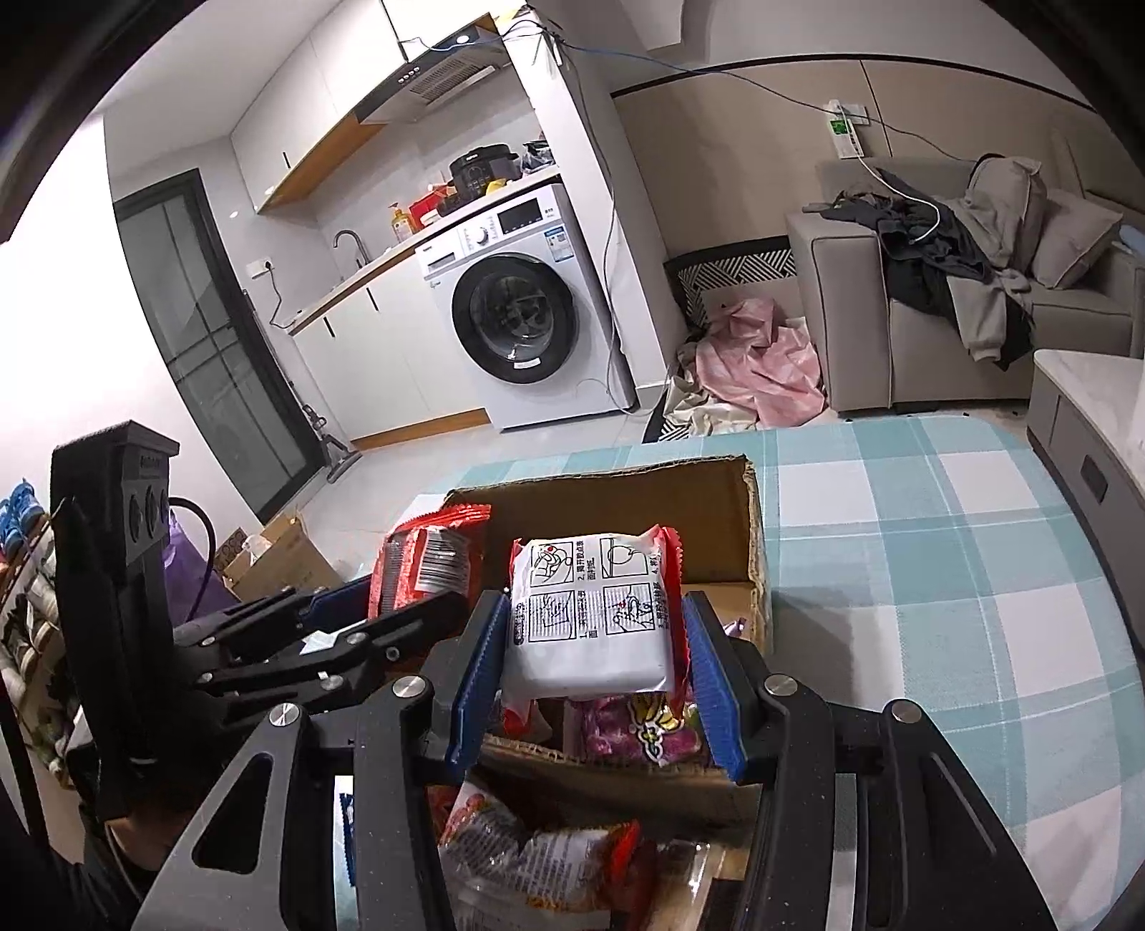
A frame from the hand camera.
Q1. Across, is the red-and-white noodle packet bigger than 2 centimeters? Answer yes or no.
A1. yes

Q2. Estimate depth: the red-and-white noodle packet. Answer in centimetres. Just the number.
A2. 10.6

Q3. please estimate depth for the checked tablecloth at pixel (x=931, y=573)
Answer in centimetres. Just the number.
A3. 21.1

